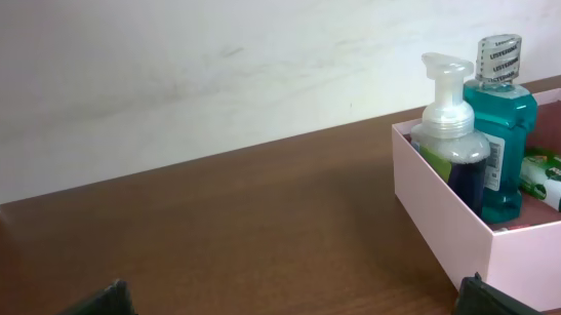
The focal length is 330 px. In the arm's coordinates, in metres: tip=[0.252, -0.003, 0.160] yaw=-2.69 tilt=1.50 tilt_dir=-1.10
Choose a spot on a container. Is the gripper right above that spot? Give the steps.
Container: pixel (450, 235)
Where the gripper would land: below the image
Gap right in the image ~ 0.103 m
Gap up in the image ~ 0.144 m
Image right, in the arm's axes = (cos(yaw), sin(yaw)) = (cos(-2.69), sin(-2.69)) = (-0.900, -0.436)
Image up, in the arm's axes = (-sin(yaw), cos(yaw)) = (0.436, -0.900)
Move = gap right * image right + gap up * image up = 0.103 * (-0.900, -0.436) + 0.144 * (0.436, -0.900) = (-0.030, -0.175) m
Goal = tip + move = (0.252, -0.003) + (-0.030, -0.175) = (0.222, -0.178) m
Distance to move = sqrt((-0.030)**2 + (-0.175)**2) = 0.178 m
Lined up (within 0.02 m)? 0.178 >= 0.02, so no
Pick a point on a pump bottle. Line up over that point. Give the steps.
Pump bottle: pixel (450, 138)
Where the gripper would land: below the image
Gap right in the image ~ 0.122 m
Gap up in the image ~ 0.200 m
Image right, in the arm's axes = (cos(yaw), sin(yaw)) = (cos(-2.69), sin(-2.69)) = (-0.900, -0.436)
Image up, in the arm's axes = (-sin(yaw), cos(yaw)) = (0.436, -0.900)
Move = gap right * image right + gap up * image up = 0.122 * (-0.900, -0.436) + 0.200 * (0.436, -0.900) = (-0.023, -0.233) m
Goal = tip + move = (0.252, -0.003) + (-0.023, -0.233) = (0.229, -0.236) m
Distance to move = sqrt((-0.023)**2 + (-0.233)**2) = 0.234 m
Lined up before the move (within 0.02 m)? 0.234 >= 0.02, so no
